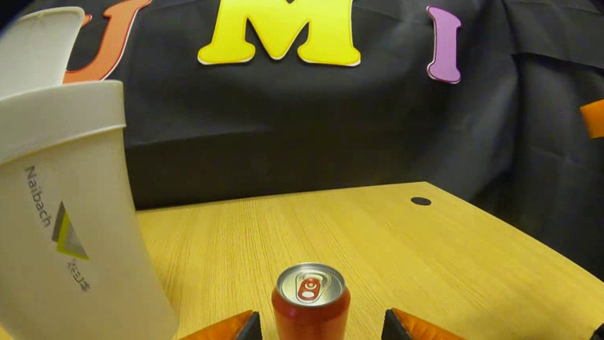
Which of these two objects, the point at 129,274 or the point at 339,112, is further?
the point at 339,112

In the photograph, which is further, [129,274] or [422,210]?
[422,210]

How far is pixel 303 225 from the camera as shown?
17.63 inches

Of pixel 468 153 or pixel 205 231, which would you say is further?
pixel 468 153

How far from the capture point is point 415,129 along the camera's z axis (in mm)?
629

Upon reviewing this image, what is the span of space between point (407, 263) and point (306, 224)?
198 millimetres

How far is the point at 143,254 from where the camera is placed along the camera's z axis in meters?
0.189

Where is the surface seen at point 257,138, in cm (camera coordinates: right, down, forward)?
(-9.3, -7.7, 53.1)

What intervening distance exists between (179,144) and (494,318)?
62.1 cm

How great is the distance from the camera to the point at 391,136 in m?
0.615

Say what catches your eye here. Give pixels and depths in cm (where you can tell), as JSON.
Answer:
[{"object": "wooden table", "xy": [424, 255], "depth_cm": 34.1}, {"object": "white bin", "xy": [49, 239]}, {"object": "red pop can", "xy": [311, 314], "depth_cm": 14.1}]

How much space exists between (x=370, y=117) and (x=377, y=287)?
17.32 inches

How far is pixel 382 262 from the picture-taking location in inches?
13.05

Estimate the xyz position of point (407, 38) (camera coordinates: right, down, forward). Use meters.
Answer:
(0.251, -0.399, 0.538)

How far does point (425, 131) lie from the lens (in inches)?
25.16

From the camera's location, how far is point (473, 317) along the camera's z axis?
0.659 ft

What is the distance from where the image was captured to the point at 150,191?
49.8cm

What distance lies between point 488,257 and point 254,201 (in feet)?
1.610
